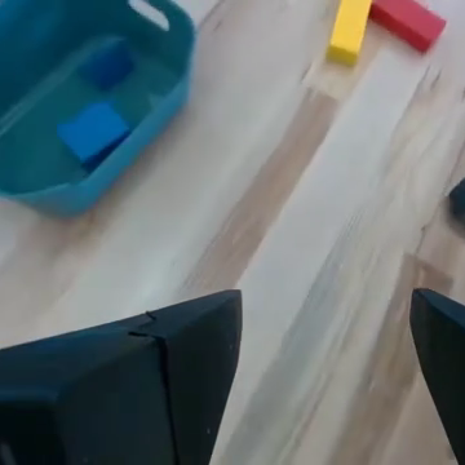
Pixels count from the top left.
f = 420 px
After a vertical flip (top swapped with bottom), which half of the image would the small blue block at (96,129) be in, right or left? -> left
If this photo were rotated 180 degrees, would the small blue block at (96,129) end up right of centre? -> yes
